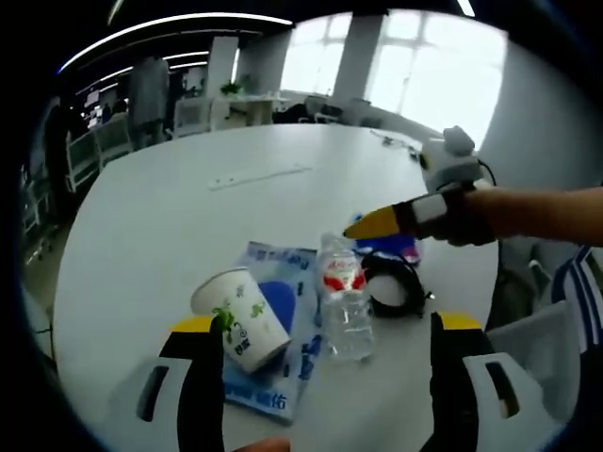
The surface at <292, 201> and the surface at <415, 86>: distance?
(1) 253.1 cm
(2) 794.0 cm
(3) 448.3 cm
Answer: 1
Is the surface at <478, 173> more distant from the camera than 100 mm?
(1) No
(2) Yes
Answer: 2
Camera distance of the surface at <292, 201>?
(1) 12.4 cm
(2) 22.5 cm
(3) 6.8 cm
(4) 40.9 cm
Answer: 4
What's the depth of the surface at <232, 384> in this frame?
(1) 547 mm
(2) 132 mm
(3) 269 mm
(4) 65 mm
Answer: 2
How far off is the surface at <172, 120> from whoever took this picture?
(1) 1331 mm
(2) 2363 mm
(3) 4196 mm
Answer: 1
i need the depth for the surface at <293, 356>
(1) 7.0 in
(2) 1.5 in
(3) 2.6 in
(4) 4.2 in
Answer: 1
